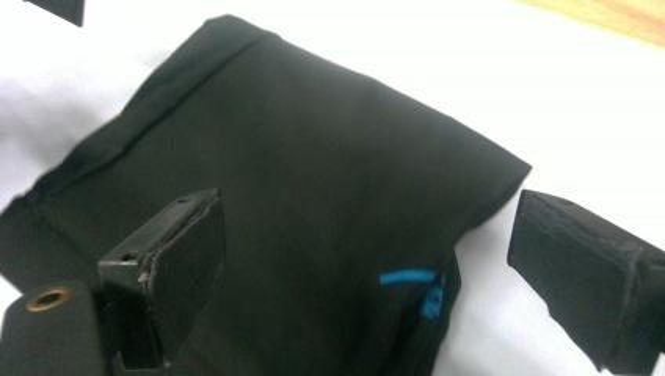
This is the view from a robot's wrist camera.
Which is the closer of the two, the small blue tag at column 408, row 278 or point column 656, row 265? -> point column 656, row 265
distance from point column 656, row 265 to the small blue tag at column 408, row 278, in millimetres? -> 84 millimetres
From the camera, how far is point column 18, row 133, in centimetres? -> 22.2 centimetres
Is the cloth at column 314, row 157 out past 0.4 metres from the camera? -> no
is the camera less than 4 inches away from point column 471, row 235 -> no
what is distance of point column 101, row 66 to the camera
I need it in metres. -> 0.250 metres
